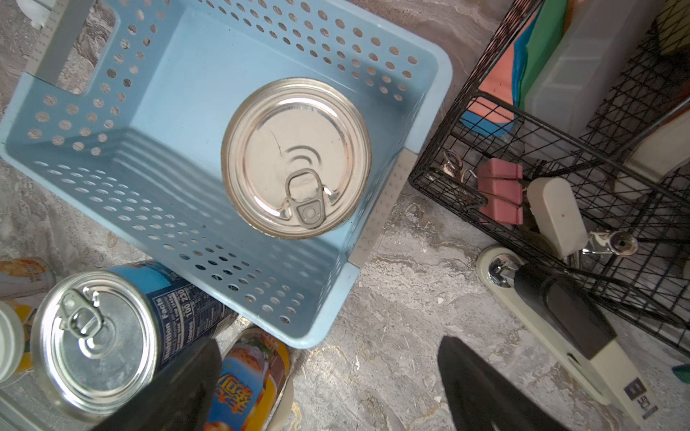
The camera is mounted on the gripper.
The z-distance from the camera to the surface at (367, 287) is 9.5 in.
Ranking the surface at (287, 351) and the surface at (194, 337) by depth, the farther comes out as the surface at (287, 351).
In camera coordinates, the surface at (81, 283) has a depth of 6.0 in.
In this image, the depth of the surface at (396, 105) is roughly 9.1 in.
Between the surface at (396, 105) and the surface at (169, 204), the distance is 9.9 in.
